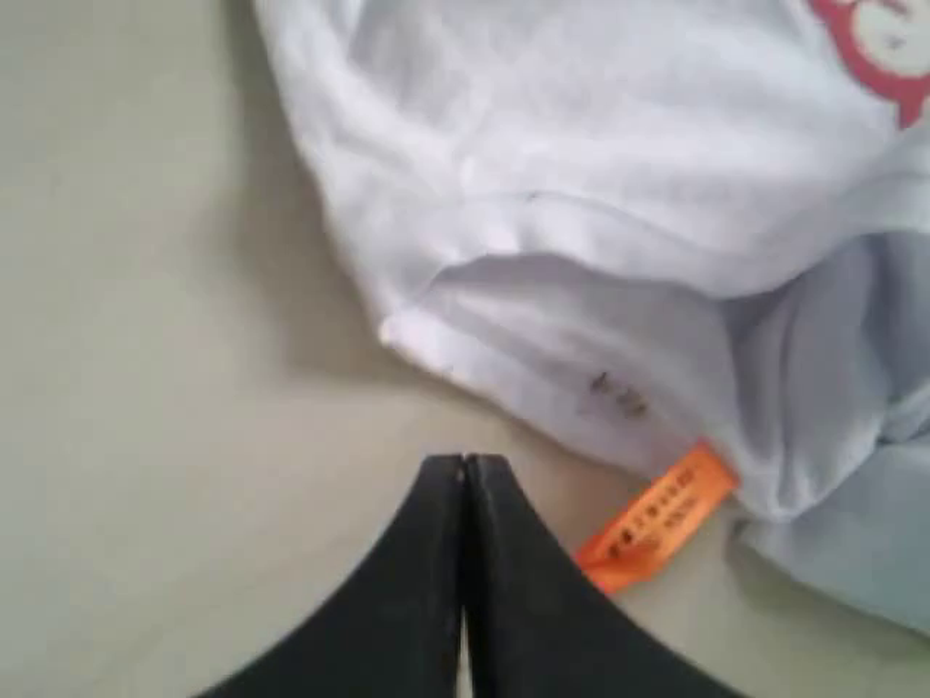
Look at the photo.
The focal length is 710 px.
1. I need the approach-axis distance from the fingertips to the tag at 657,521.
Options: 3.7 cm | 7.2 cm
3.7 cm
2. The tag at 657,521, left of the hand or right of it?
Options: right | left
right
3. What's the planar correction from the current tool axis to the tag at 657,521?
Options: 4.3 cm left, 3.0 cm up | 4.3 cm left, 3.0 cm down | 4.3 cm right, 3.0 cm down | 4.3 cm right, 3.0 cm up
4.3 cm right, 3.0 cm down
